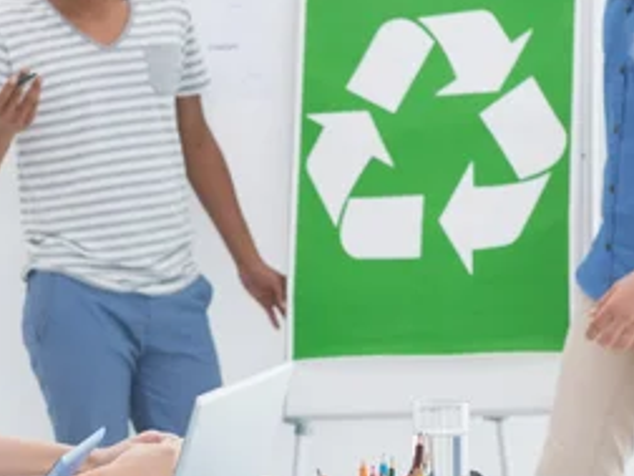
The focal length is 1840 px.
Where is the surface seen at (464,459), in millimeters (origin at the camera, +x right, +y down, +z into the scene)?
(157, 237, 1989)

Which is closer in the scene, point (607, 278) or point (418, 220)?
point (607, 278)

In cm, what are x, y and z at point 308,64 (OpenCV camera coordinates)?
(-2, -34, 361)

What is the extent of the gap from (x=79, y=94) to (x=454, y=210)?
0.74 metres

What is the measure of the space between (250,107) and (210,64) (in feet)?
0.39

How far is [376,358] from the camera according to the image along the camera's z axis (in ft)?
11.6

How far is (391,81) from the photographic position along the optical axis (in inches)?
140

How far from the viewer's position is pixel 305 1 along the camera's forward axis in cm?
362

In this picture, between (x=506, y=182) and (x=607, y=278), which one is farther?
(x=506, y=182)

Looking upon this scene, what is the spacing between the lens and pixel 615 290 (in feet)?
8.83

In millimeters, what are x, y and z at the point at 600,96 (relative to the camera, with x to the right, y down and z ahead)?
(541, -270, 3574)

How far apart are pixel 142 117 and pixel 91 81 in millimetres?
121

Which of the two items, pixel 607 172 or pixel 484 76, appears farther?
pixel 484 76

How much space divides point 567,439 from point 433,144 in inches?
33.7

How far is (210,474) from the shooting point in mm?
1597

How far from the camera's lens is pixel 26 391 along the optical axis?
3860 mm

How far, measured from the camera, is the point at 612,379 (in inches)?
111

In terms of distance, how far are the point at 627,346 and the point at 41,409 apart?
1.57 metres

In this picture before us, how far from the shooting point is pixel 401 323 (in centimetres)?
353

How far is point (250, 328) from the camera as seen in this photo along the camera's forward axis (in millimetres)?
3787

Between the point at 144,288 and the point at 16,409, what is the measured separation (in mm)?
580
